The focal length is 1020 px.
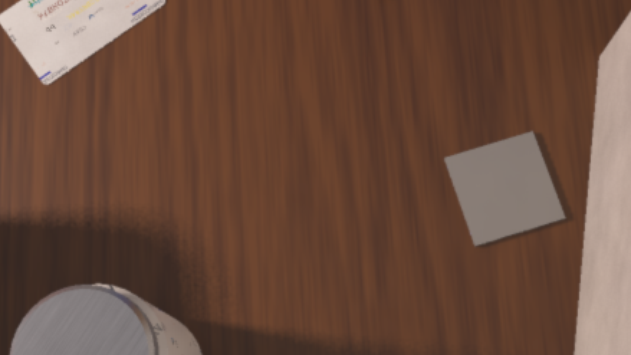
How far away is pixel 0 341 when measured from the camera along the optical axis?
0.553 metres

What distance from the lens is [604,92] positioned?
55.3 cm

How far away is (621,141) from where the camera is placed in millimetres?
498

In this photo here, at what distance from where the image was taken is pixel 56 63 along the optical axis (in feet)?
1.930

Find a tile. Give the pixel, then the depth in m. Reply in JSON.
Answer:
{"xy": [503, 188], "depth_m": 0.561}

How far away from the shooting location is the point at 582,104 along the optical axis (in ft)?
1.884

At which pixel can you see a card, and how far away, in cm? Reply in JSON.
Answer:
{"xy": [81, 10], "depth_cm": 59.6}
